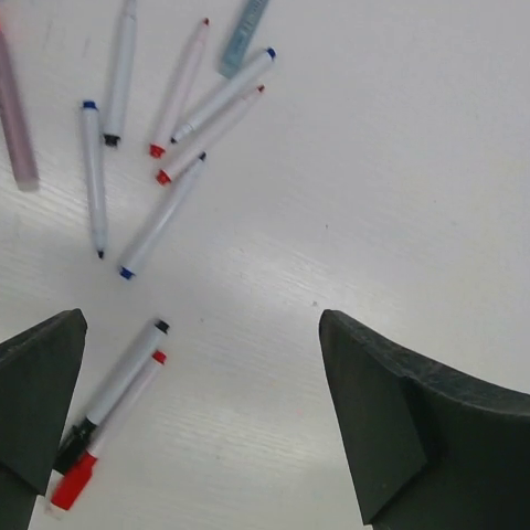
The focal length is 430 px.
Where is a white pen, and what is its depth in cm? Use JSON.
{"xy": [263, 61], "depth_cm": 26.0}
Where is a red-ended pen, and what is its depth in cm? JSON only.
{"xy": [76, 479], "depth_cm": 24.8}
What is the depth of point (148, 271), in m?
0.26
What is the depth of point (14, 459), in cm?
9.9
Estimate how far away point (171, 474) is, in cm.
27.2
